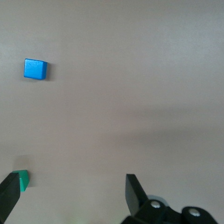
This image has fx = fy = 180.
Tell me how far the end effector's fingertips are from the blue block near column 35, row 69. I need it in centimetres.
The blue block near column 35, row 69 is 38.2 centimetres away.

